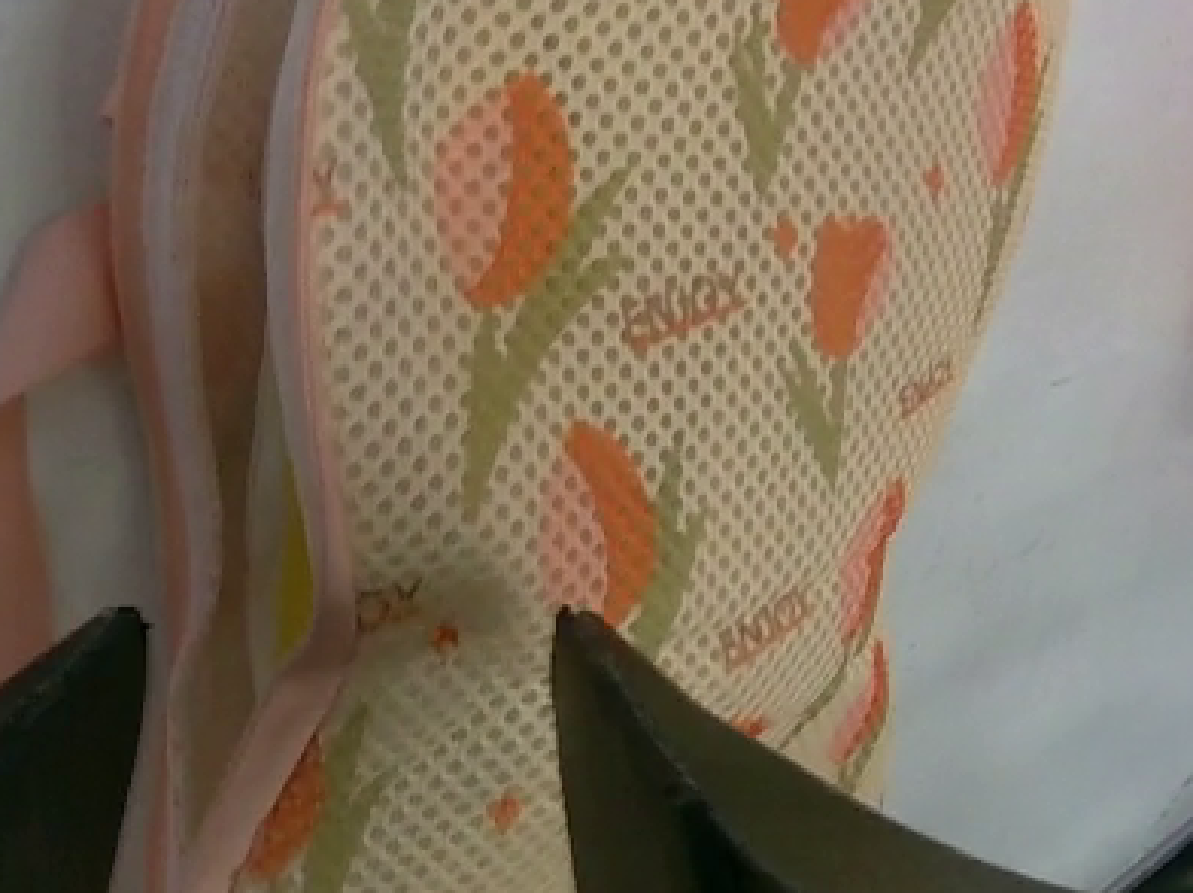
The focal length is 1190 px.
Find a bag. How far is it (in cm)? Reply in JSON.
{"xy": [587, 77], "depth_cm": 15.0}
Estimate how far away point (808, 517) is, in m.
0.191
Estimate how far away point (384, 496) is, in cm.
14.5
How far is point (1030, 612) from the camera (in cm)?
40.0
